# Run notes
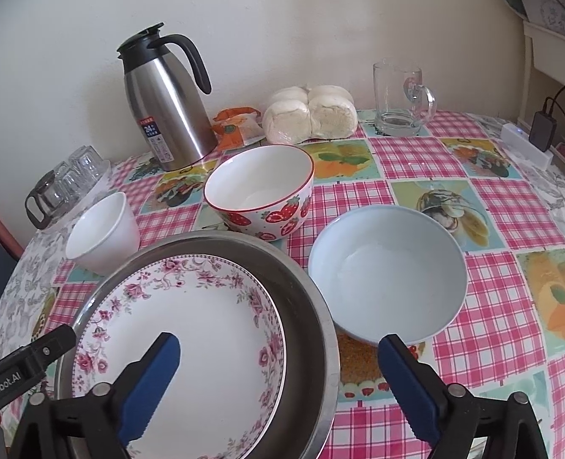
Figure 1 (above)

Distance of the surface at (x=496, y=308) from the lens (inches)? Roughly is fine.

7 in

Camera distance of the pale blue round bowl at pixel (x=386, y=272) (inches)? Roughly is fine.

8 in

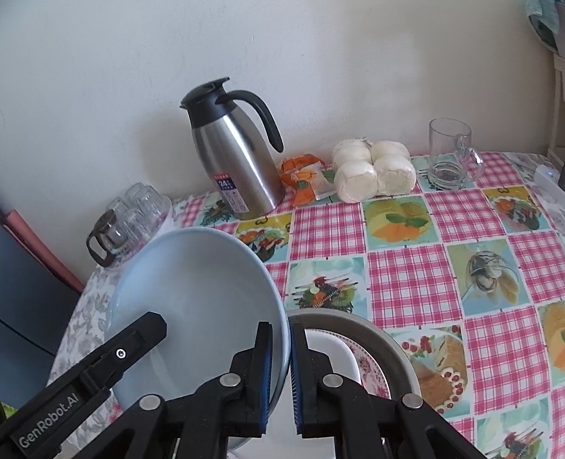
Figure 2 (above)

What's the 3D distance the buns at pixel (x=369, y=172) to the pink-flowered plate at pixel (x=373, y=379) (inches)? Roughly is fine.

12 in

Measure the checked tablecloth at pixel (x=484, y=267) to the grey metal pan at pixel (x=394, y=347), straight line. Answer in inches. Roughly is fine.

8 in

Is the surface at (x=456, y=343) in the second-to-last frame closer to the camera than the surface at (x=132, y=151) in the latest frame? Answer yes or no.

yes

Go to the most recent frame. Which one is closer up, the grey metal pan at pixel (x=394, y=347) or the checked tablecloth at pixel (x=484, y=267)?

the grey metal pan

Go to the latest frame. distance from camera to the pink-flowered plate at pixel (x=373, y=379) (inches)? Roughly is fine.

8 in

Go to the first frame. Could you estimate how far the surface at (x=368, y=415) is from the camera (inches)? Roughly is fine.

6 in

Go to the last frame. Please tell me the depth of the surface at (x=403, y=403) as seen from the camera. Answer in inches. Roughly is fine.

2 in

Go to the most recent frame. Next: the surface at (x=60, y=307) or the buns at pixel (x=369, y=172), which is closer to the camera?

the buns at pixel (x=369, y=172)

